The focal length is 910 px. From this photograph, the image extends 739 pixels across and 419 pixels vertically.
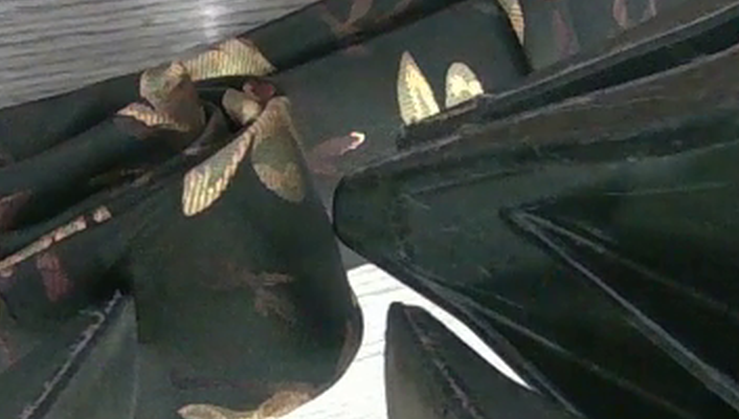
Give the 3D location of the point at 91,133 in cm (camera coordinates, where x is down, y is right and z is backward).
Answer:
(-1.3, -4.8, -15.0)

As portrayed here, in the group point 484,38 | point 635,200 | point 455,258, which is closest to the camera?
point 635,200

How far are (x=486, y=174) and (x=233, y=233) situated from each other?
4.3cm

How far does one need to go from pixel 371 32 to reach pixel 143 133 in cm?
5.9

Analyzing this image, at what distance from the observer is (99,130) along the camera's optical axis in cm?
15.0

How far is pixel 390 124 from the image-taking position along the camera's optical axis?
19.1 cm

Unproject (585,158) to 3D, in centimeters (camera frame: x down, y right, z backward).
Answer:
(-0.6, 2.5, -11.0)

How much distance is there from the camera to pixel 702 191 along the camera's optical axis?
106 mm

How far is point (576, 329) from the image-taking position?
0.428ft

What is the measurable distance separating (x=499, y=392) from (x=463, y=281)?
37mm

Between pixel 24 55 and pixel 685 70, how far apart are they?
0.374 ft

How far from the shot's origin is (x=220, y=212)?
0.460 feet

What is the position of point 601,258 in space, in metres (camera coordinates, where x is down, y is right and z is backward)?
(0.006, 0.029, -0.120)

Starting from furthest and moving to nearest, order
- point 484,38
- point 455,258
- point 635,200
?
point 484,38
point 455,258
point 635,200

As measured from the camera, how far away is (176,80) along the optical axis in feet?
0.558

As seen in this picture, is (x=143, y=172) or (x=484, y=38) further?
(x=484, y=38)

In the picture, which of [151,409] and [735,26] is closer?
[735,26]

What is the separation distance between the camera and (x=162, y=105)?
0.526 feet

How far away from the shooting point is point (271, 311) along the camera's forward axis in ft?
0.482

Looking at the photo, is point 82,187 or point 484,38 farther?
point 484,38

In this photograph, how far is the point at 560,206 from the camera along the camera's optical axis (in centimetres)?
11.9

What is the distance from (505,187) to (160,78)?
7.8 centimetres
